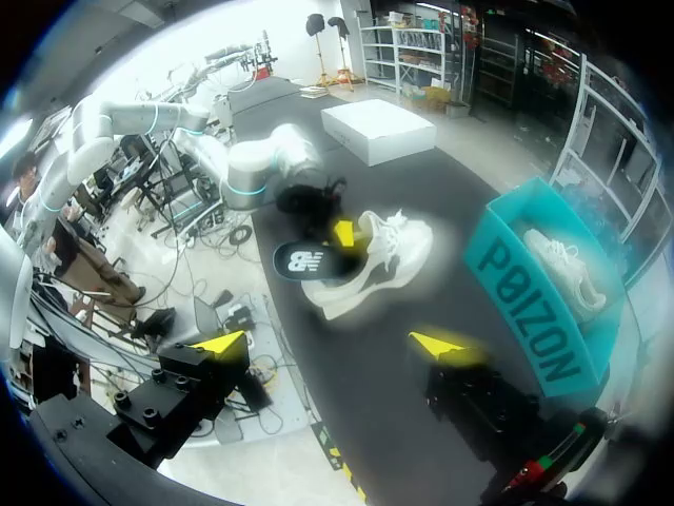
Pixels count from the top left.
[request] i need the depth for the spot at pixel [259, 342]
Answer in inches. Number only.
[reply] 41
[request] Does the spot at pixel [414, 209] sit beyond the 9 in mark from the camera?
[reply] yes
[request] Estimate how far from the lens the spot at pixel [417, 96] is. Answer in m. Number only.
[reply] 2.36
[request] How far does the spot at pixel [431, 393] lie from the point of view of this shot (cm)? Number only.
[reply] 7
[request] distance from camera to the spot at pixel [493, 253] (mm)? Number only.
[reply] 329
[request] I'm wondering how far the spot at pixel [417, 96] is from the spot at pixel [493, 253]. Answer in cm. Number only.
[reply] 316
